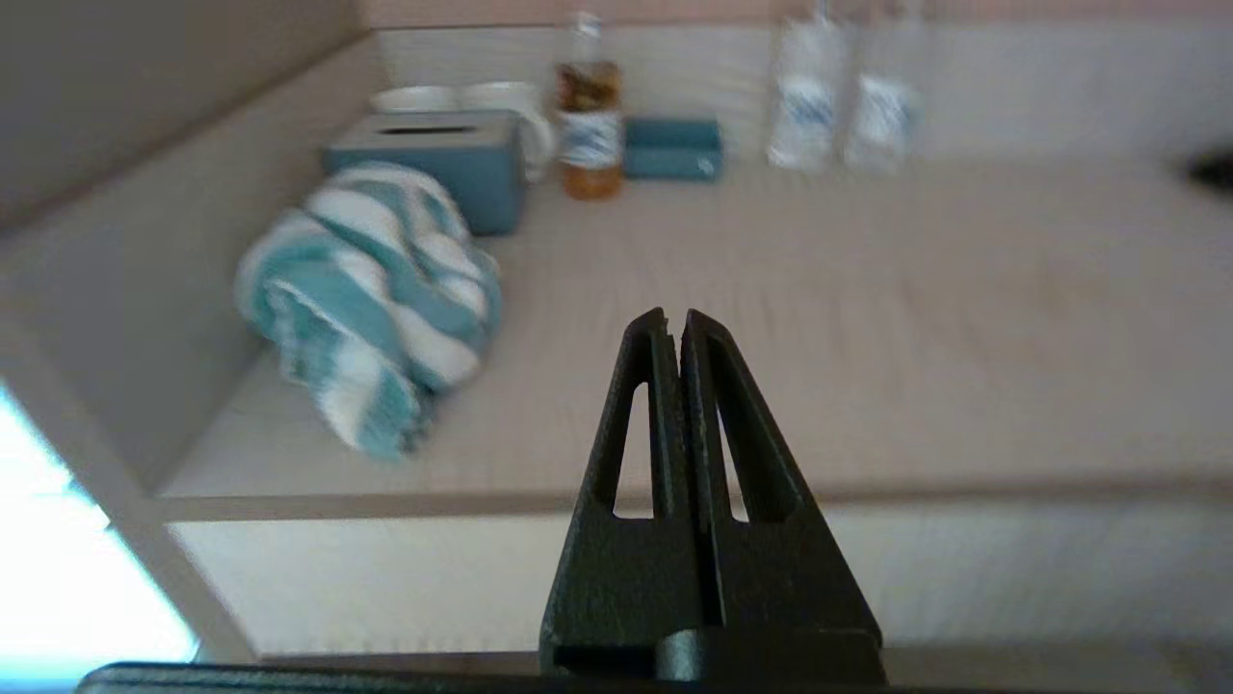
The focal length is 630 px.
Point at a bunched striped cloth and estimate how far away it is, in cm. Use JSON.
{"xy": [365, 303], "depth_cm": 37.6}
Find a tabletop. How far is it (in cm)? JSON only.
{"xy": [772, 317], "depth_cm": 48.4}
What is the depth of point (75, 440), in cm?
30.8
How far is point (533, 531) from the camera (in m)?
0.36
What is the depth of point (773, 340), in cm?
45.9
